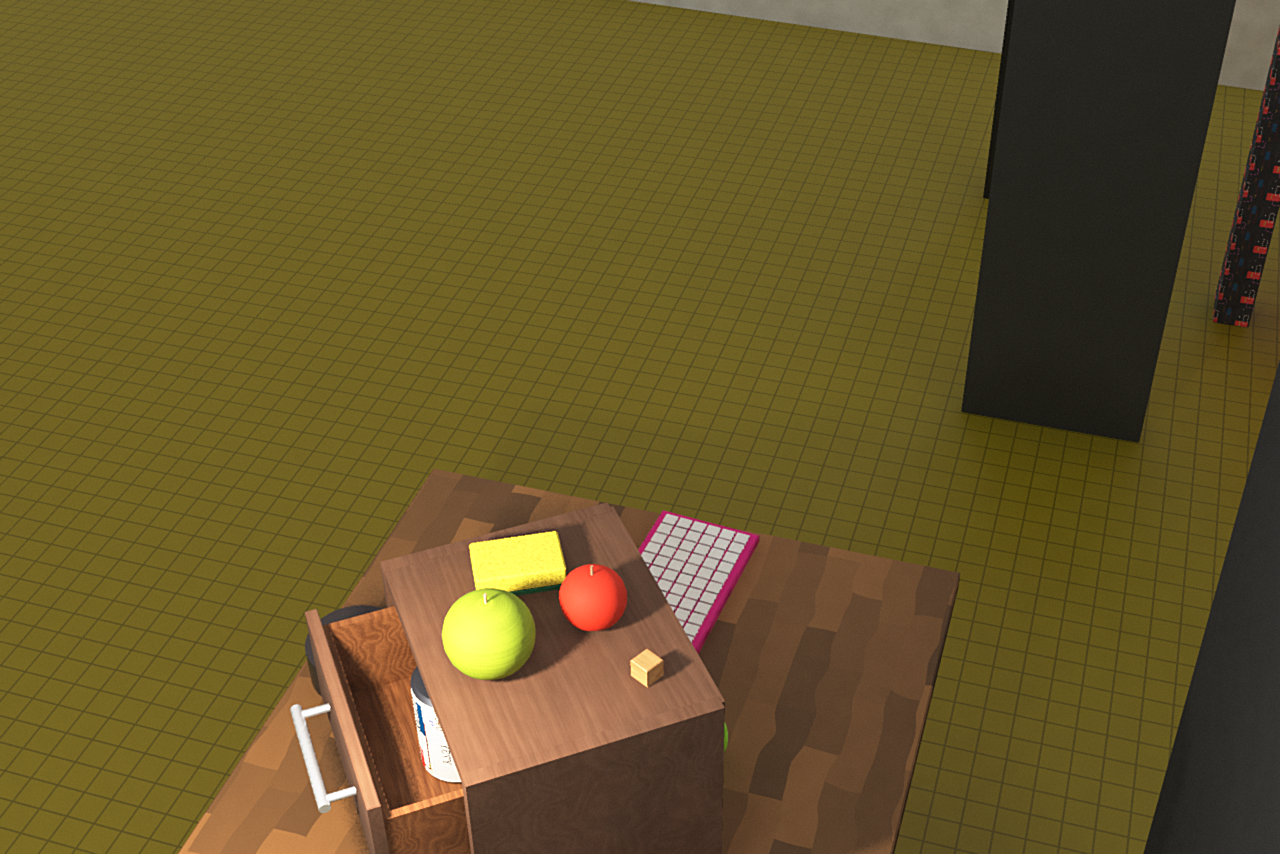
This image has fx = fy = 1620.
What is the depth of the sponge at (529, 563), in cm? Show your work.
Actual size ≈ 8.6 cm
Edge pixels: (473, 572), (563, 559)
Size in the image = √((563 − 473)² + (572 − 559)²) = 91 px
Distance = focal length × actual size / size in the image = 1620 × 8.6 / 91 = 153.1 cm
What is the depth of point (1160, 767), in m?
2.53
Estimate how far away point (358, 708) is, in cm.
160.6
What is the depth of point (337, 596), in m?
2.87
